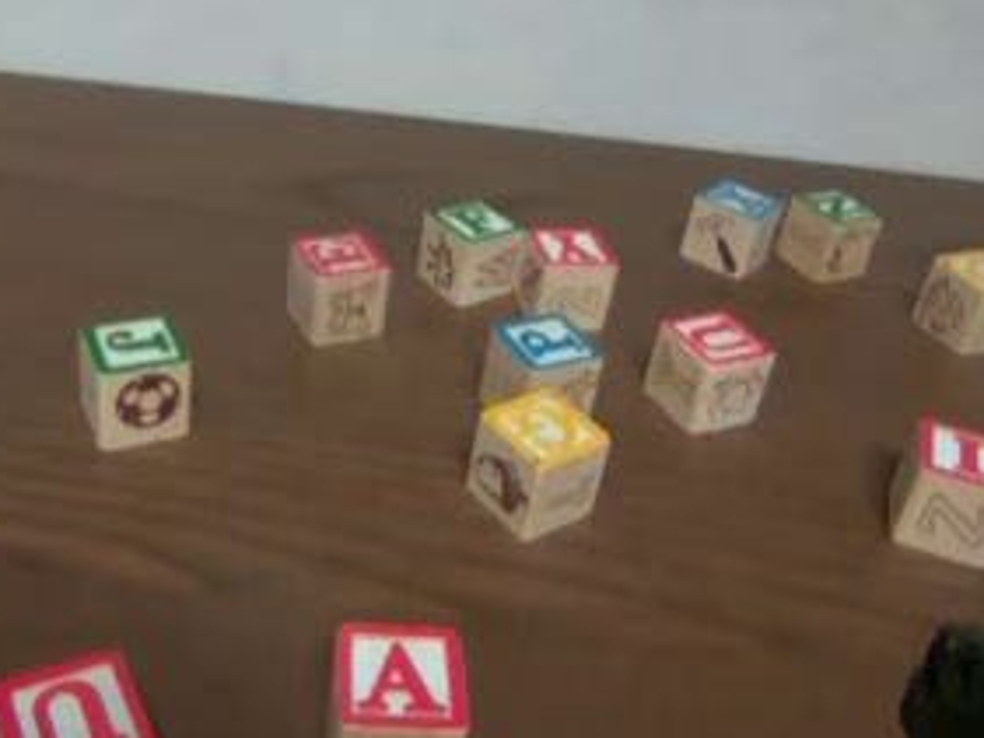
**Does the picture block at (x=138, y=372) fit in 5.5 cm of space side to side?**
Yes

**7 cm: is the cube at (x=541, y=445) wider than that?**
No

